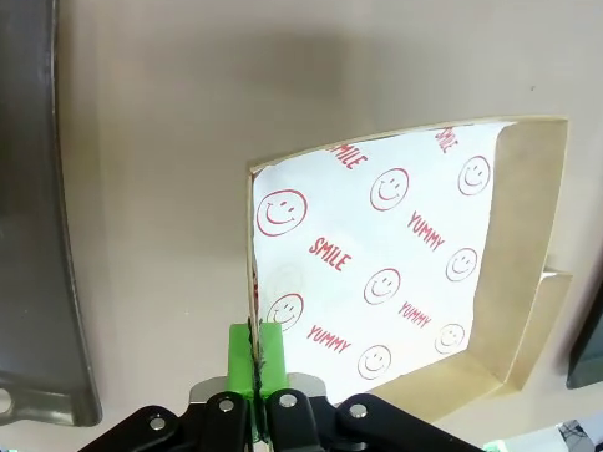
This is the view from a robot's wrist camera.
Operator: Estimate how far point (398, 65) lies from point (194, 171) in the physical scene.
[A] 6.7 centimeters [B] 10.1 centimeters [C] 4.4 centimeters [D] 15.3 centimeters
Robot: [D]
Operator: Estimate how far point (335, 415) lies from point (309, 229) in the physical scene.
[A] 4.2 centimeters [B] 6.8 centimeters [C] 2.6 centimeters
Robot: [B]
Operator: Estimate how far point (312, 258) lies from point (292, 76) in the physical scene.
[A] 9.5 centimeters [B] 15.9 centimeters
Robot: [B]
Operator: Guess how far point (292, 76) is from the lens.
[A] 57.5 centimeters [B] 6.3 centimeters [C] 27.6 centimeters [D] 13.2 centimeters
Robot: [C]
Operator: is the camera less than 10 centimeters away from point (309, 229)
[A] No [B] Yes
Robot: [A]
Operator: Give me the range from the camera to point (96, 374).
[A] 20.1 centimeters [B] 35.6 centimeters [C] 11.3 centimeters [D] 63.1 centimeters
Robot: [B]
Operator: Compare the depth of point (312, 258) and point (335, 415). Which is farther?
[A] point (312, 258) [B] point (335, 415)
Robot: [A]
